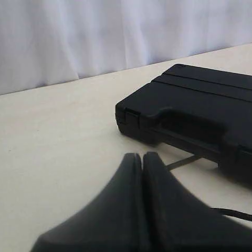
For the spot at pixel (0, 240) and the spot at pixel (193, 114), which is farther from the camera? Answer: The spot at pixel (193, 114)
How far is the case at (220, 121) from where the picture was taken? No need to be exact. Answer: About 351 mm
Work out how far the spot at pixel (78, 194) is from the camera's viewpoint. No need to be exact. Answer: About 360 mm
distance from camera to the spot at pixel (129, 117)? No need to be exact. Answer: About 413 mm
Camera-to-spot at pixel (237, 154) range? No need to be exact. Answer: About 308 mm
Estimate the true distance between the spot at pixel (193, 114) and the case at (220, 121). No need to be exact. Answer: About 39 mm
